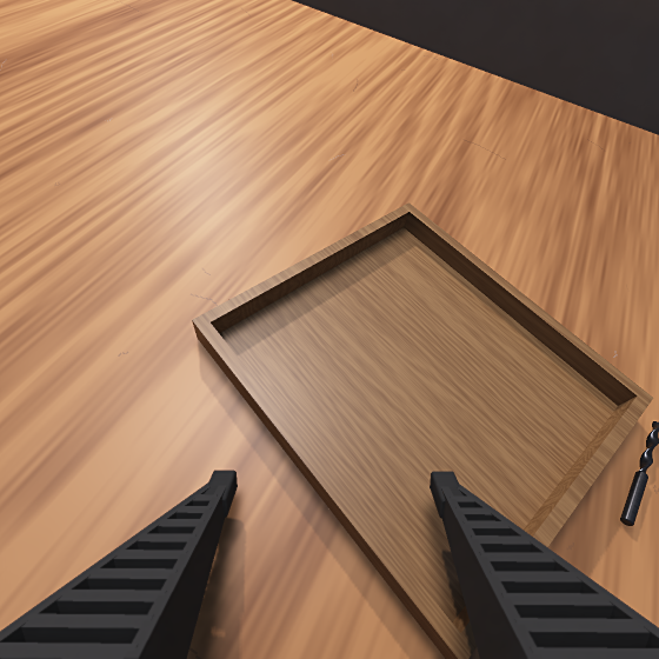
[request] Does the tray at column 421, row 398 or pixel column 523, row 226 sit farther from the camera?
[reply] pixel column 523, row 226
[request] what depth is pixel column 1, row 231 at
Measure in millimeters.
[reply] 198
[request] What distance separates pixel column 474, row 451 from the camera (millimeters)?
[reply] 163
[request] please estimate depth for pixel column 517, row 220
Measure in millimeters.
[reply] 252
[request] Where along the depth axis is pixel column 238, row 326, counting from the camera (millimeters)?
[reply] 182
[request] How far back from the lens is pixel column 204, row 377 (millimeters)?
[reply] 170
